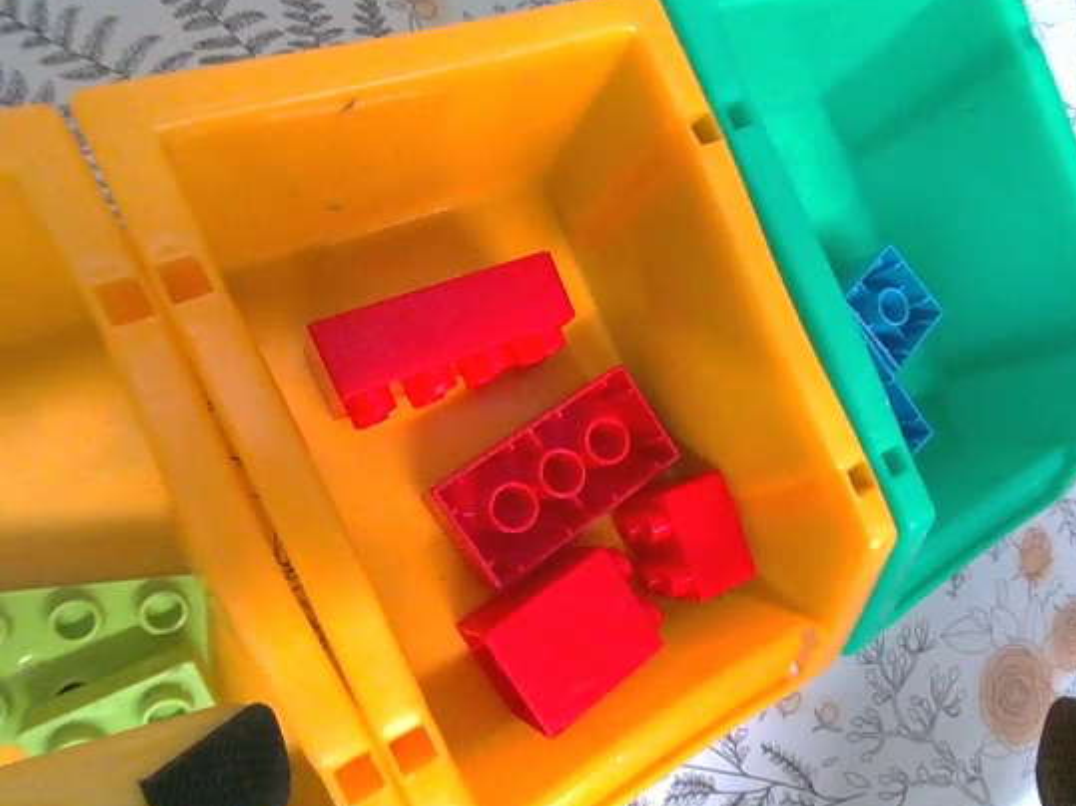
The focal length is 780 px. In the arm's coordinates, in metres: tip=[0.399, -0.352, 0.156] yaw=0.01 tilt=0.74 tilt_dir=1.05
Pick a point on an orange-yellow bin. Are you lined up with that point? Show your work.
Orange-yellow bin: pixel (769, 354)
Where the gripper would land if it went straight down: (452, 656)
Offset right in the image ≈ 0.058 m
Offset up in the image ≈ 0.071 m
Image right, in the arm's axes = (cos(yaw), sin(yaw)) = (cos(0.01), sin(0.01)) = (1.000, 0.010)
Image up, in the arm's axes = (-sin(yaw), cos(yaw)) = (-0.010, 1.000)
Move = offset right × image right + offset up × image up = 0.058 × (1.000, 0.010) + 0.071 × (-0.010, 1.000) = (0.057, 0.072) m
Goal = tip + move = (0.399, -0.352) + (0.057, 0.072) = (0.456, -0.280) m
Length of the move = √(0.057² + 0.072²) = 0.092 m
Lined up (within 0.02 m)? 0.092 ≥ 0.02, so no
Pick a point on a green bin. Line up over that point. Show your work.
Green bin: pixel (1039, 194)
Where the gripper would land if it went straight down: (452, 656)
Offset right in the image ≈ 0.159 m
Offset up in the image ≈ 0.135 m
Image right, in the arm's axes = (cos(yaw), sin(yaw)) = (cos(0.01), sin(0.01)) = (1.000, 0.010)
Image up, in the arm's axes = (-sin(yaw), cos(yaw)) = (-0.010, 1.000)
Move = offset right × image right + offset up × image up = 0.159 × (1.000, 0.010) + 0.135 × (-0.010, 1.000) = (0.158, 0.137) m
Goal = tip + move = (0.399, -0.352) + (0.158, 0.137) = (0.557, -0.215) m
Length of the move = √(0.158² + 0.137²) = 0.209 m
Lined up before moving (within 0.02 m)? 0.209 ≥ 0.02, so no
